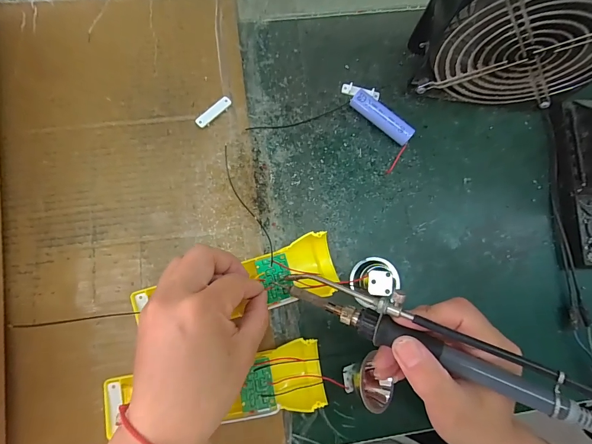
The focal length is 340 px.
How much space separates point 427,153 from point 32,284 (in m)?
0.355

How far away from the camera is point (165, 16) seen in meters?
0.311

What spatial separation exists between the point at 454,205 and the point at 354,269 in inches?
4.37

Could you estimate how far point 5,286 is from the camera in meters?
0.266

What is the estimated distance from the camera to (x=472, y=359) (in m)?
0.203

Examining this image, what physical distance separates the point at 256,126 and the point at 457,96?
18.7 centimetres

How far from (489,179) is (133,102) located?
0.332 meters

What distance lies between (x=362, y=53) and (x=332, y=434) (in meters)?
0.340

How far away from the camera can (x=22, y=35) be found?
29.9 centimetres

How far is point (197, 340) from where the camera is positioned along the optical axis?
0.181 m

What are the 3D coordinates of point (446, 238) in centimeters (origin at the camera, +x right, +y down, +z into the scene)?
(13.6, 1.5, 30.8)

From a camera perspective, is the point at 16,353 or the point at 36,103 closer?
the point at 16,353

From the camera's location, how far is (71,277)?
10.92 inches

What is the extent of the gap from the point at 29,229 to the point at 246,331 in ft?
0.682

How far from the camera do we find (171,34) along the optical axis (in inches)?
12.21

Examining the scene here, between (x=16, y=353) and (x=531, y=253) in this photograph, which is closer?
(x=16, y=353)

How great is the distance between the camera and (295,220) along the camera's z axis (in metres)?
0.304

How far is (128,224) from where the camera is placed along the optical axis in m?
0.286

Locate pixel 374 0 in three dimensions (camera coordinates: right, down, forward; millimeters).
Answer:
(76, -215, 329)

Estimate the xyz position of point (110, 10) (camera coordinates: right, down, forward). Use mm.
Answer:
(-169, -192, 308)

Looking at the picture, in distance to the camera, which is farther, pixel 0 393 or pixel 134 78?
pixel 134 78
